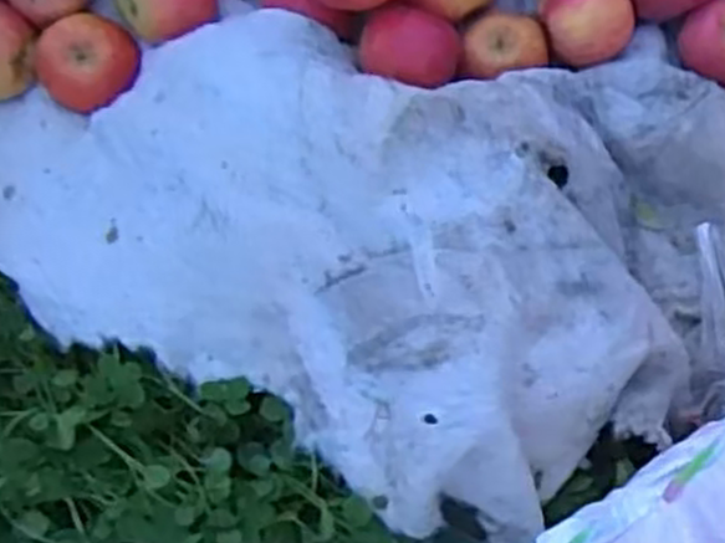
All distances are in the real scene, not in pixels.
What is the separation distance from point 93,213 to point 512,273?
272mm

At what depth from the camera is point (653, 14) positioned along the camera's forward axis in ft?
2.239

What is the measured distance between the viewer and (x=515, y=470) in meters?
0.571

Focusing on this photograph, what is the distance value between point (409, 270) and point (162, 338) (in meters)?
0.173

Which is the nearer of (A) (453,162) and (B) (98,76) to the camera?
(A) (453,162)

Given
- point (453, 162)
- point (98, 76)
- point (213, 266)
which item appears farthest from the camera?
point (98, 76)

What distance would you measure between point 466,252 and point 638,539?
0.588 ft

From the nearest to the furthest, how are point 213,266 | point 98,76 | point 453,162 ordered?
point 453,162 → point 213,266 → point 98,76

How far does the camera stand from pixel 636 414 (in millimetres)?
616

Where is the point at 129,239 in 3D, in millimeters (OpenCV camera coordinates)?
(-145, -20, 632)

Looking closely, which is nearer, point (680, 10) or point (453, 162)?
point (453, 162)

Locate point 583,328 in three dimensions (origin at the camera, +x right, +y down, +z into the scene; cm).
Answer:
(12.9, 3.3, 57.7)

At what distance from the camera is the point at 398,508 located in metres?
0.585

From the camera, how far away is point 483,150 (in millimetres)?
567

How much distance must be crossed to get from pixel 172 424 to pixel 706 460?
335 mm

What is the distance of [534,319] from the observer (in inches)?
22.60

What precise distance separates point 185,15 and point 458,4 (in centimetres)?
19.1

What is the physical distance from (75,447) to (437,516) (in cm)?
24.1

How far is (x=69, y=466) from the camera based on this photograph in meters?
0.658

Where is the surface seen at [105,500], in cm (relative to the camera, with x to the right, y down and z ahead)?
(-16.5, 14.7, 65.5)

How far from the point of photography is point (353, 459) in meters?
0.598

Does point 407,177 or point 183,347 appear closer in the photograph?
point 407,177

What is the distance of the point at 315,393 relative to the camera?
60.7 centimetres
